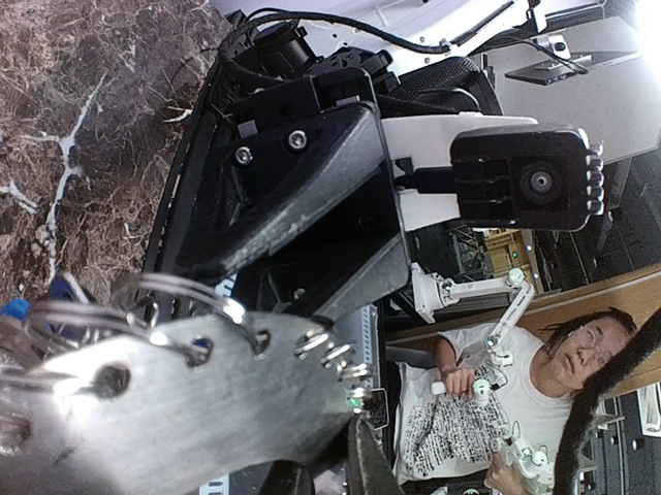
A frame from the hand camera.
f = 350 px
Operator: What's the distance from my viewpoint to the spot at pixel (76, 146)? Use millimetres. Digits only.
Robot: 248
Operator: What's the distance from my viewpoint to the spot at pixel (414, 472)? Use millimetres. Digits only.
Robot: 828
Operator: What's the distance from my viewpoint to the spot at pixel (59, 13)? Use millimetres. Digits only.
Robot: 233
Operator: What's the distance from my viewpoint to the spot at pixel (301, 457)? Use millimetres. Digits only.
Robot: 73
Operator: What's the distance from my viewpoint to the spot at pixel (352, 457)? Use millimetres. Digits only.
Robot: 71
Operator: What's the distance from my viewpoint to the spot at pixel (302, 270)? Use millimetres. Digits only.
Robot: 131
